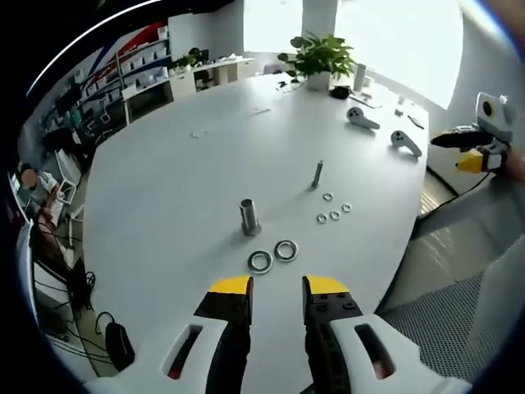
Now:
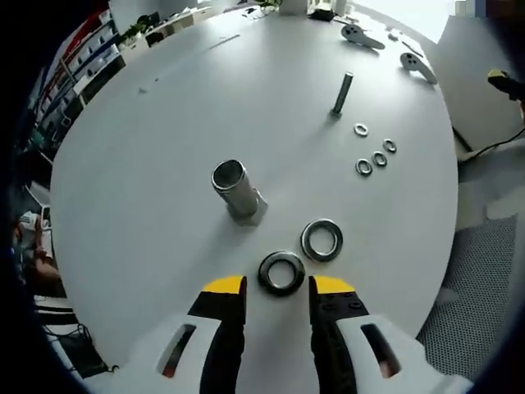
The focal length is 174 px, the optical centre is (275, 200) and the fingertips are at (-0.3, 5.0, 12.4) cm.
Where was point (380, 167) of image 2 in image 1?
[334, 220]
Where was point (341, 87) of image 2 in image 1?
[316, 170]
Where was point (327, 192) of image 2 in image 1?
[295, 228]
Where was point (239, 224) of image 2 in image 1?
[245, 234]
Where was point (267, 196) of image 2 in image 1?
[262, 223]
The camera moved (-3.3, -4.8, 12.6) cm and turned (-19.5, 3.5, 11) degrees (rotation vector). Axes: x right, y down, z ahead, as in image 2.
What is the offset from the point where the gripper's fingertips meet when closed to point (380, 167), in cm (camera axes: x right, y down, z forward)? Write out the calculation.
Match in image 1: (334, 220)
Lens distortion: too large to triangulate
Depth ≈ 15.9 cm
Right of the camera ≈ 11.1 cm
Down from the camera ≈ -3.5 cm
From the fingertips = (right, down, depth) - fingertips = (11.1, -3.5, 15.9) - (-0.3, 5.0, 12.4) = (11.4, -8.5, 3.5) cm
Between the fingers? no
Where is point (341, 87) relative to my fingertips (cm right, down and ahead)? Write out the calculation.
Match in image 1: (316, 170)
Lens distortion: too large to triangulate
Depth ≈ 14.3 cm
Right of the camera ≈ 6.8 cm
Down from the camera ≈ -11.6 cm
From the fingertips = (right, down, depth) - fingertips = (6.8, -11.6, 14.3) - (-0.3, 5.0, 12.4) = (7.1, -16.6, 1.9) cm
Between the fingers? no
